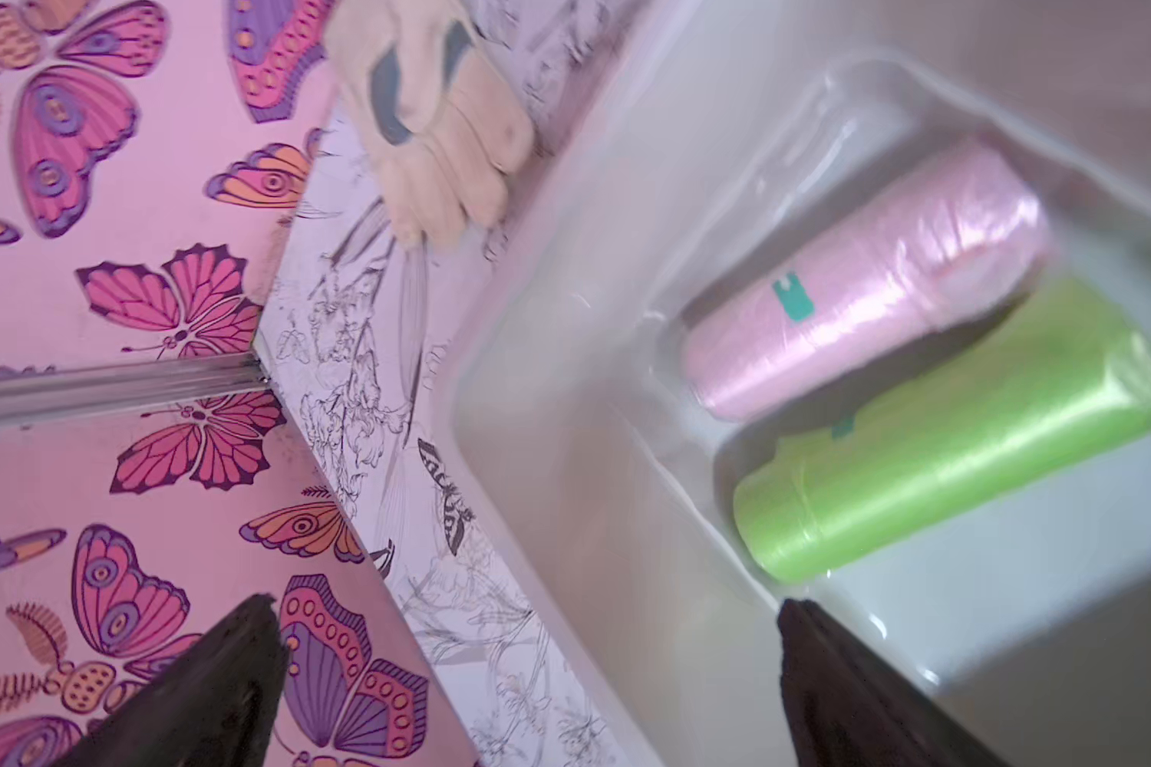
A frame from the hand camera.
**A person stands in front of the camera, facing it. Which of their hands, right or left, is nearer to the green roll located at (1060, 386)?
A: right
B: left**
B

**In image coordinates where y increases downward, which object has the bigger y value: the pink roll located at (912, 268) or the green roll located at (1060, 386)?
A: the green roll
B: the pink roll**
A

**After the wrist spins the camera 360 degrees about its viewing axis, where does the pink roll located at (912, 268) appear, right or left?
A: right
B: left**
A

